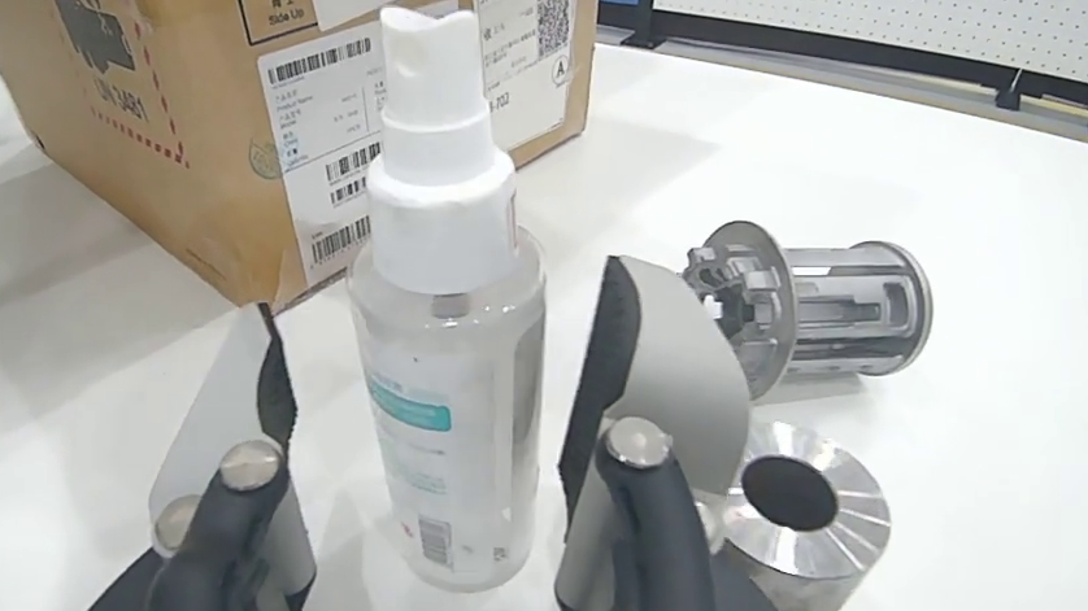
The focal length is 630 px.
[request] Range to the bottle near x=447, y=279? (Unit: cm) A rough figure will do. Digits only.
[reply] 12
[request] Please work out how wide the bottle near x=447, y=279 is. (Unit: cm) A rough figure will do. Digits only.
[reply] 4
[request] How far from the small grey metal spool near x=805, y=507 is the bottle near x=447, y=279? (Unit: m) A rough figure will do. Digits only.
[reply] 0.09
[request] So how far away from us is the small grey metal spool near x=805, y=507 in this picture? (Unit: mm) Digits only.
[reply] 132
